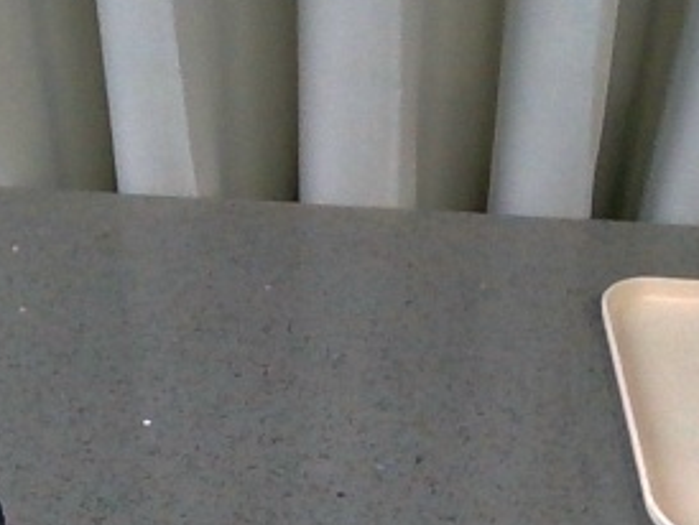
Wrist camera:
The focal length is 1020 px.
Tell me how far into the scene point (452, 386) sits, measured from the camera.
About 52.5cm from the camera.
For this image, is point (610, 39) less than 31cm away from the camera?
No
Camera distance of point (95, 319)?
About 57.5cm.
Measure how far point (95, 319) and point (452, 386) are from each other.
Roughly 20.6cm in a straight line.
What is the depth value of point (386, 19)?
It's 63.2cm away.
Tell me the distance between the camera and point (664, 207).
Point (664, 207) sits about 70.7cm away.
What is the distance between the camera and point (139, 256)?
That's 64.2cm.
